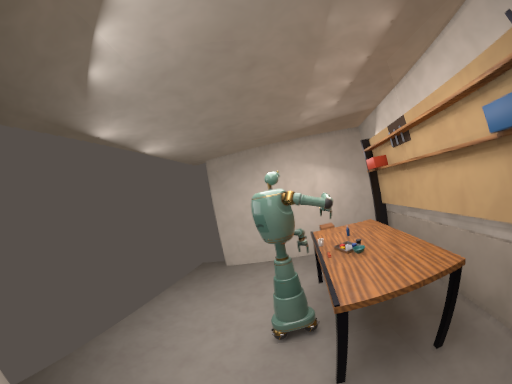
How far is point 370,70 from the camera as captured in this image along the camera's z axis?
1627 millimetres

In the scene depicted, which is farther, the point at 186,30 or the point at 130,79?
the point at 130,79

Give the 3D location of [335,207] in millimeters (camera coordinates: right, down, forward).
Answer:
(1774, 346, 4066)

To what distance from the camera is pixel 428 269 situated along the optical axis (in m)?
0.822

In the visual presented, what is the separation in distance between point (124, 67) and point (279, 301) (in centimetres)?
242.4

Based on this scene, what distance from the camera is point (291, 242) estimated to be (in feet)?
14.013

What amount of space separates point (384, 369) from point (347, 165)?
12.812 feet

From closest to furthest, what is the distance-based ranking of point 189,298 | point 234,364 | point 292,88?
point 234,364
point 292,88
point 189,298

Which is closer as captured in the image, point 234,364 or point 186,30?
point 186,30

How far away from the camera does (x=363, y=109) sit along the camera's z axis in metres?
2.853

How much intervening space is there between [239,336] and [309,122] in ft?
11.405

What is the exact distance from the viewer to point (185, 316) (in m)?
2.323

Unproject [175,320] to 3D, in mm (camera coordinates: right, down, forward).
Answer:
(-1167, 1863, 2209)

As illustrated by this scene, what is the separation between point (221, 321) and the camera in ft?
7.045

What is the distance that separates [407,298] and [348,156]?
321.5 centimetres

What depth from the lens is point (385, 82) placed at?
1881mm

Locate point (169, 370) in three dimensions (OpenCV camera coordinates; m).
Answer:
(-0.857, 1.769, 1.196)

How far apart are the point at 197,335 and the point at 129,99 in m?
2.726

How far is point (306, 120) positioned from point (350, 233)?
79.92 inches

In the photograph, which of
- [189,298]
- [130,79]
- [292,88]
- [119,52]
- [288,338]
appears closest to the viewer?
[119,52]

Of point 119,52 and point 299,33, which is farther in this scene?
point 299,33

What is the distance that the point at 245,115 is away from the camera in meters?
2.548

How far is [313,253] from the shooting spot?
4168 millimetres
